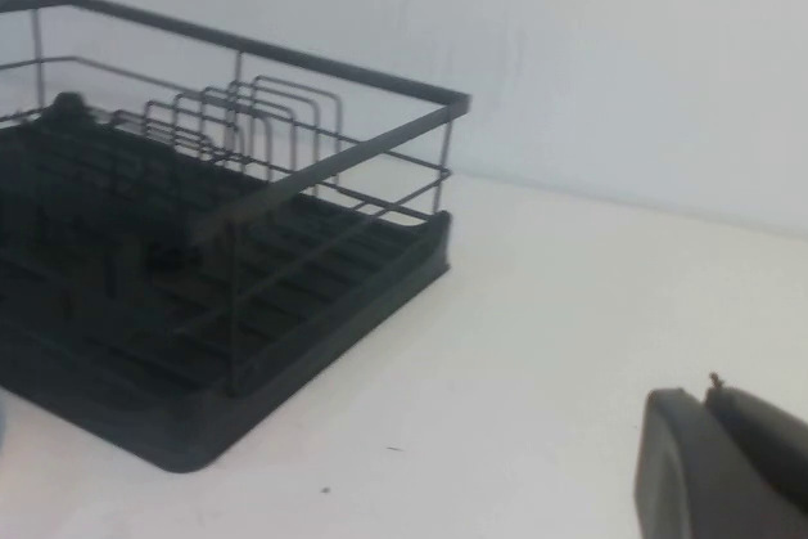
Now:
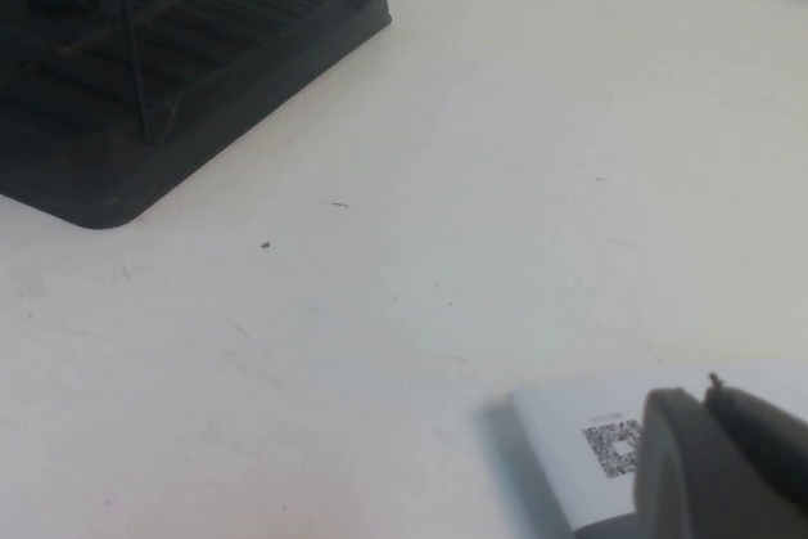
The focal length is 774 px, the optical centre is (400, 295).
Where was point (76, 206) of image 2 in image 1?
[164, 449]
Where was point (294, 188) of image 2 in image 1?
[356, 433]
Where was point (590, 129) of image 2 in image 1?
[633, 380]
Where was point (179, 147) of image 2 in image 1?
[258, 396]
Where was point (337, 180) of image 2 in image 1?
[395, 426]
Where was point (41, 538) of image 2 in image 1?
out of view
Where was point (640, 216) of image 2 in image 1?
hidden
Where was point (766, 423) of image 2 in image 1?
on the gripper
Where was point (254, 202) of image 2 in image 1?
[319, 447]
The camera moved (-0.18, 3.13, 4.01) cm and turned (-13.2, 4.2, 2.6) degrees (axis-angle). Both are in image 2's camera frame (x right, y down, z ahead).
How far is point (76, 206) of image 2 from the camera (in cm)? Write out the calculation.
Match in image 1: (164, 449)
Lens distortion: small
With the camera's turn undone = (164, 449) rotated by (13.2, -4.2, -2.6) degrees = (109, 282)
Parallax in y = 282 − 206 = 76 px
Pixels from centre = 282 − 295 = -13 px
Depth = (focal length × move down − pixels from centre × move ahead) ÷ parallax = (774 × 3.13 − (-13) × 4.01) ÷ 76 = (2422.62 − (-52.13)) ÷ 76 = 2474.75 ÷ 76 = 32.6 cm
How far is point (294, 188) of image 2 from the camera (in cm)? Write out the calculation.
Match in image 1: (356, 433)
Lens distortion: small
With the camera's turn undone = (356, 433) rotated by (13.2, -4.2, -2.6) degrees = (302, 257)
Parallax in y = 257 − 188 = 69 px
Pixels from centre = 257 − 295 = -38 px
Depth = (focal length × move down − pixels from centre × move ahead) ÷ parallax = (774 × 3.13 − (-38) × 4.01) ÷ 69 = (2422.62 − (-152.38)) ÷ 69 = 2575 ÷ 69 = 37.3 cm
